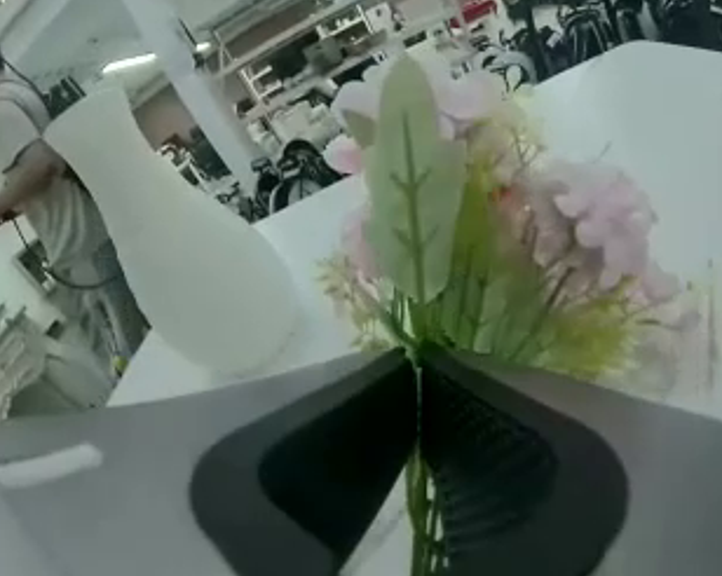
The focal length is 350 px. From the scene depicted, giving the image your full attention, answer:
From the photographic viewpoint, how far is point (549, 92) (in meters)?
0.326

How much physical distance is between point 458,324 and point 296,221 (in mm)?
377

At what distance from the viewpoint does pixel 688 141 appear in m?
0.165

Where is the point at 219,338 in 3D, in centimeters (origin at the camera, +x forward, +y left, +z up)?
(25.3, 9.8, -3.7)

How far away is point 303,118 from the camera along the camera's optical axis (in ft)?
9.936

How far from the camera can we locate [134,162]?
0.198 meters

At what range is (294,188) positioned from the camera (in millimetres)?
1764

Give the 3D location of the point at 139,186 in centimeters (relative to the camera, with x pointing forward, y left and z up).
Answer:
(20.3, 14.0, 5.5)

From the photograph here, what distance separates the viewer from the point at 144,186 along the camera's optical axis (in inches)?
8.03

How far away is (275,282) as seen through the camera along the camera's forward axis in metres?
0.251

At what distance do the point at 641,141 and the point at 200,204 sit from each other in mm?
316

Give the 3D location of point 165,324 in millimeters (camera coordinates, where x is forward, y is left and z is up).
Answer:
(239, 131, -29)

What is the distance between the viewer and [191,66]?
2.170 m

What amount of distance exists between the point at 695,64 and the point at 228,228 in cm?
44.0

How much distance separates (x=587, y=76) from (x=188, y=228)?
16.90 inches

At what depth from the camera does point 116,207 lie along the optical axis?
0.672ft
